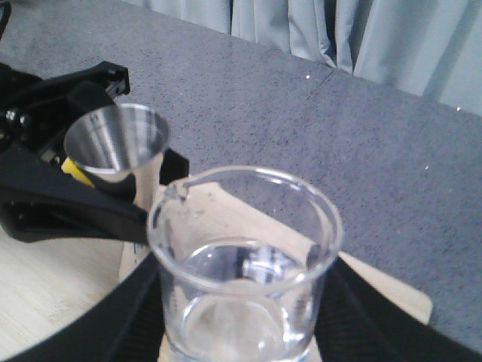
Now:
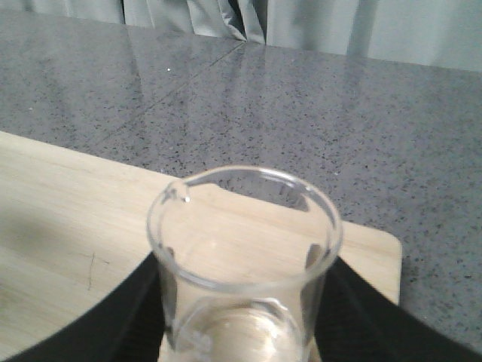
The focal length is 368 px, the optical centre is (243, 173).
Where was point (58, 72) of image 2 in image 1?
[190, 95]
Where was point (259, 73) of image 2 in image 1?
[346, 113]
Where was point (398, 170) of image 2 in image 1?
[444, 235]
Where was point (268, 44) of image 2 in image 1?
[355, 74]
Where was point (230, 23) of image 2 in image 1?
[326, 52]
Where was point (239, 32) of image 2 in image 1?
[331, 60]
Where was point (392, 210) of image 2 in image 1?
[432, 270]
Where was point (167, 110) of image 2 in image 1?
[277, 149]
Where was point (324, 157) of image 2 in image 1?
[391, 214]
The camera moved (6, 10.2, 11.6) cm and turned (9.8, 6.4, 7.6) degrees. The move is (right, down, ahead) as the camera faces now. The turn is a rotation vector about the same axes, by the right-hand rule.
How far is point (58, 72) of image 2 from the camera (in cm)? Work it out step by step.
Same point in image 1: (190, 95)
Lens distortion: small
Corrected for the turn = (190, 95) rotated by (-9.8, -6.4, -7.6) degrees = (143, 168)
Parallax in y = 168 - 72 = 96 px
Pixels from centre = 168 - 173 = -5 px
Depth = (focal length * move down - pixels from centre * move ahead) / parallax = (368 * 10.2 - (-5) * 11.6) / 96 = (3753.6 - (-58)) / 96 = 3811.6 / 96 = 39.7 cm
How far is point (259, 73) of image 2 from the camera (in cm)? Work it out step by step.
Same point in image 1: (346, 113)
Lens distortion: small
Corrected for the turn = (346, 113) rotated by (-9.8, -6.4, -7.6) degrees = (297, 167)
Parallax in y = 167 - 73 = 94 px
Pixels from centre = 167 - 173 = -6 px
Depth = (focal length * move down - pixels from centre * move ahead) / parallax = (368 * 10.2 - (-6) * 11.6) / 94 = (3753.6 - (-69.6)) / 94 = 3823.2 / 94 = 40.7 cm
